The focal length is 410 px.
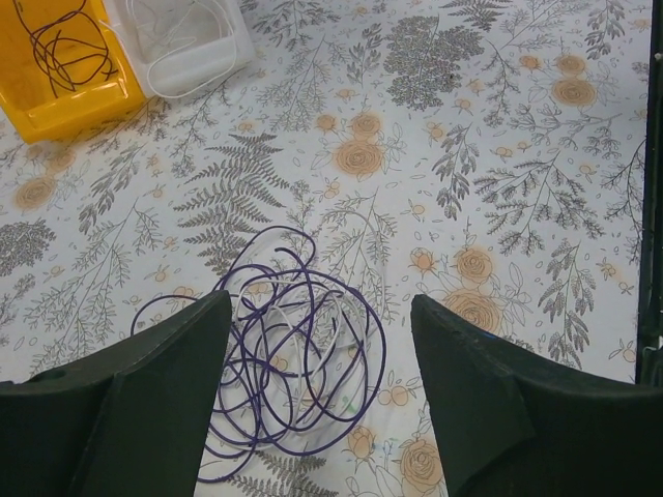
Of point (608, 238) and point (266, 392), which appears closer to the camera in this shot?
point (266, 392)

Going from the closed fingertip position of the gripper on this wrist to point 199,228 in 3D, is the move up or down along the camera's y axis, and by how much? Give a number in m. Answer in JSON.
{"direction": "up", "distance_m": 0.039}

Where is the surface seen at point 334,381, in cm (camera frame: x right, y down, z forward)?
(0.7, 8.9, 27.9)

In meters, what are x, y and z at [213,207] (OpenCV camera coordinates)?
(-0.097, -0.040, 0.362)

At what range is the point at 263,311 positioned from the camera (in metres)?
0.295

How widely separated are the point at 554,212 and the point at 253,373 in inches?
10.55

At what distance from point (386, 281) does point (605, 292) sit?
157 millimetres

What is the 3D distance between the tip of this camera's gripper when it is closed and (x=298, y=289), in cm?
16.7

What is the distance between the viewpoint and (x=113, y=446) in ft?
0.222

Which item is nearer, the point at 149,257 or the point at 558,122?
the point at 149,257

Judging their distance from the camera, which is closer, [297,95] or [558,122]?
[558,122]

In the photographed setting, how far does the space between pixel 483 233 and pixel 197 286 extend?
23.3 cm

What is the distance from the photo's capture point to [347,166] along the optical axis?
371mm

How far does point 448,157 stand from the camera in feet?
1.196

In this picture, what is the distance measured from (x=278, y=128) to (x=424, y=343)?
32.0 cm

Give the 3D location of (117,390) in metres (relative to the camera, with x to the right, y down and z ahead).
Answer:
(-0.035, 0.024, 0.069)

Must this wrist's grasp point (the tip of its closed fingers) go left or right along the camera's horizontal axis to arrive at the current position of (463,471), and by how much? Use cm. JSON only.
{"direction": "right", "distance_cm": 3.4}

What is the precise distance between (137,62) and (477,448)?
1.426 ft

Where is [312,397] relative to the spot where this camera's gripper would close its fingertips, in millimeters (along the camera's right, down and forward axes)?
(-6, 79, 121)

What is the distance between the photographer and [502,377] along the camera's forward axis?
7.5 cm

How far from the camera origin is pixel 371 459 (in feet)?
0.834

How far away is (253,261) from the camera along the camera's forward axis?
0.331 metres

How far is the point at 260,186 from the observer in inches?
14.50

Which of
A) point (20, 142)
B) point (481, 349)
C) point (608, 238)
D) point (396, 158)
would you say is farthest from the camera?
point (20, 142)

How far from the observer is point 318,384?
0.917 ft

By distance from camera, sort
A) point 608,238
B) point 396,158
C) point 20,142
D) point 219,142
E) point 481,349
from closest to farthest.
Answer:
point 481,349 → point 608,238 → point 396,158 → point 219,142 → point 20,142

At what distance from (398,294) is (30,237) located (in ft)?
1.086
